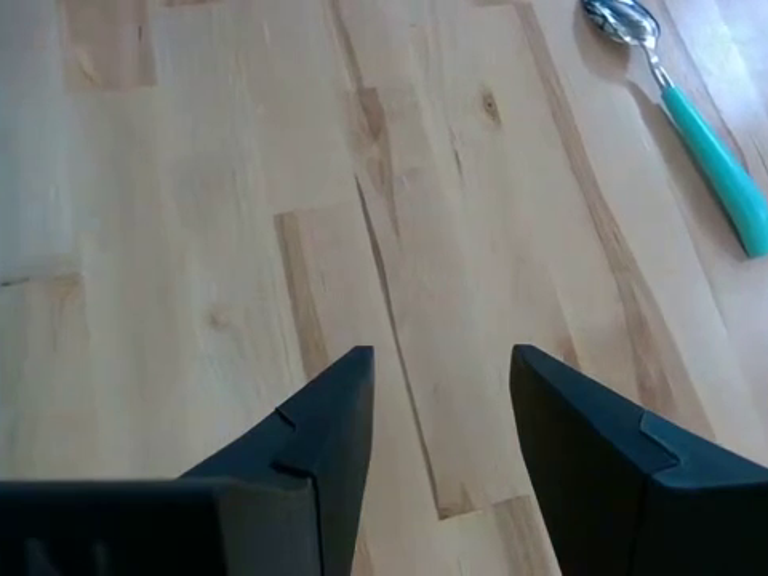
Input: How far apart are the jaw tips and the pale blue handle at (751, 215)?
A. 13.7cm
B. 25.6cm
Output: B
